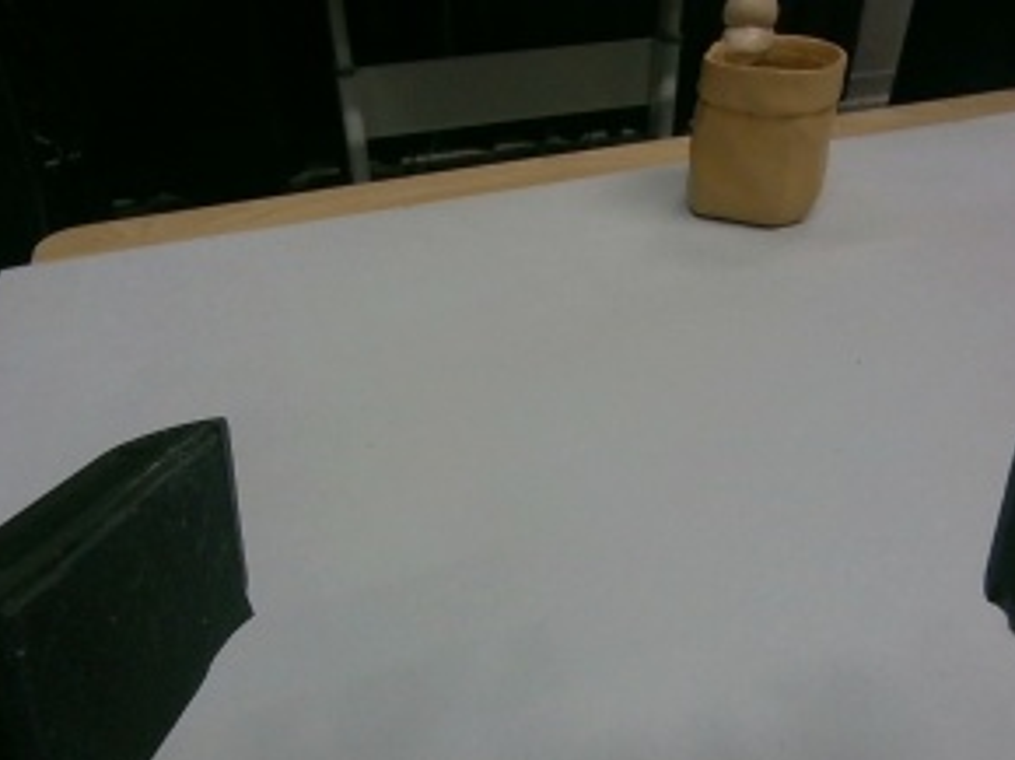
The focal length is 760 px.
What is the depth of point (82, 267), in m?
0.380
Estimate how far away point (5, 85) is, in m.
1.138
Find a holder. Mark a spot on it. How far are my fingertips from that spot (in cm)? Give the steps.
Where the fingertips would meet: at (607, 472), depth ≈ 11.4 cm
Holder: at (761, 131), depth ≈ 36.3 cm
Forward = object depth - fingertip depth = 36.3 - 11.4 = 24.9 cm
Right of the fingertips ≈ 9.5 cm
Down from the fingertips ≈ -14.7 cm
Distance = √(forward² + right² + down²) = √(24.9² + 9.5² + (-14.7)²) = 30.4 cm
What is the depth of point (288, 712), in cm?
18.8
